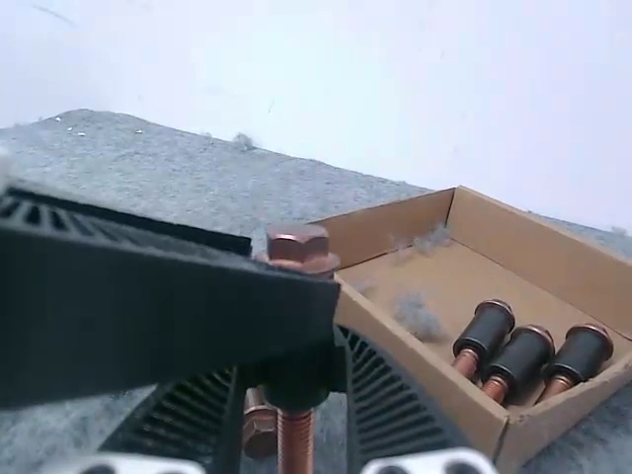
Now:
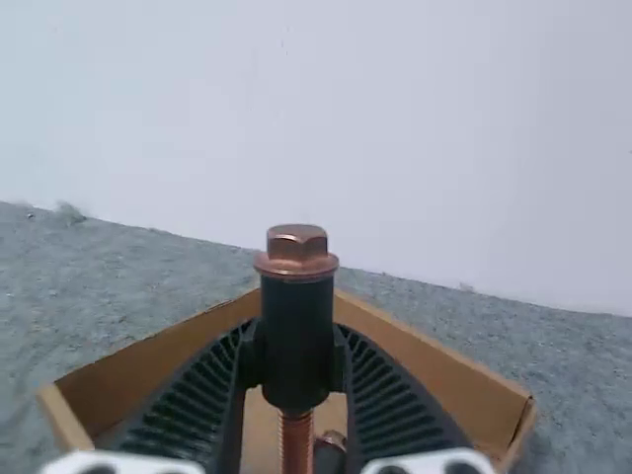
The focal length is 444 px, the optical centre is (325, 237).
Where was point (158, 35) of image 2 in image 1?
out of view
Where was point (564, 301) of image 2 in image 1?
out of view
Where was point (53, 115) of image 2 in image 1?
[241, 54]
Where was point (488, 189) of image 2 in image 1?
out of view
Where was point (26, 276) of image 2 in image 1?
[218, 183]
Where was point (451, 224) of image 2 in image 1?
[611, 164]
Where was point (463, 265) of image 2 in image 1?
[618, 207]
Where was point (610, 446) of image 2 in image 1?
out of view
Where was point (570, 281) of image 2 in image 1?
out of view
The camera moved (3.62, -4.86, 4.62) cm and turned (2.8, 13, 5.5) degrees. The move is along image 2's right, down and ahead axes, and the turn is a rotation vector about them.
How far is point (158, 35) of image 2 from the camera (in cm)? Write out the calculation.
Same point in image 1: out of view, so can't triangulate
Depth ≈ 36.9 cm
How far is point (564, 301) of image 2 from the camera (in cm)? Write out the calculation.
Same point in image 1: out of view, so can't triangulate
Depth ≈ 37.0 cm
